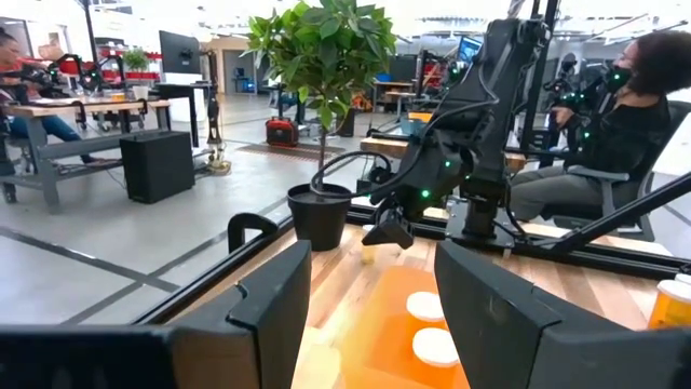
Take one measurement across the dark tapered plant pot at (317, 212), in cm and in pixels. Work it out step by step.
Actual span ≈ 9.9 cm
Edge pixels: (291, 212), (343, 226)
Span in pixels = √((343 - 291)² + (226 - 212)²) = 54 px
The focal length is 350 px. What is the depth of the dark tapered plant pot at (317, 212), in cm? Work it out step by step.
Depth = focal length × actual span / span in pixels = 350 × 9.9 / 54 = 64.2 cm
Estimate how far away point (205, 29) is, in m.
4.833
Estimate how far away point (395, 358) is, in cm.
38.0
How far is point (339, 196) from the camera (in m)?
0.563
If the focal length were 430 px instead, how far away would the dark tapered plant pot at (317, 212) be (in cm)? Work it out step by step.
Depth = focal length × actual span / span in pixels = 430 × 9.9 / 54 = 78.8 cm
